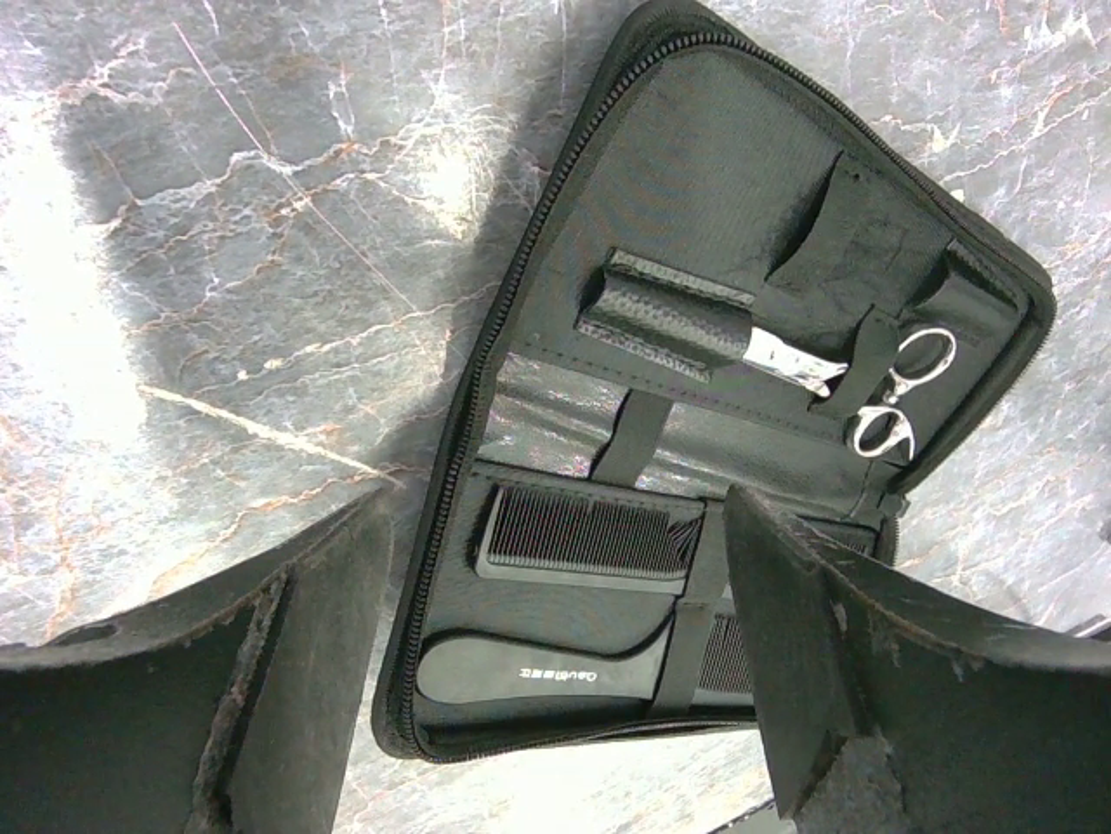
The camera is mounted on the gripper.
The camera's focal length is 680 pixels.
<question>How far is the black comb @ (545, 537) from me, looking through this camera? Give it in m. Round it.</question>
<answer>0.20 metres</answer>
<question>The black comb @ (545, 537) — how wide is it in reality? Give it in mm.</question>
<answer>28 millimetres</answer>
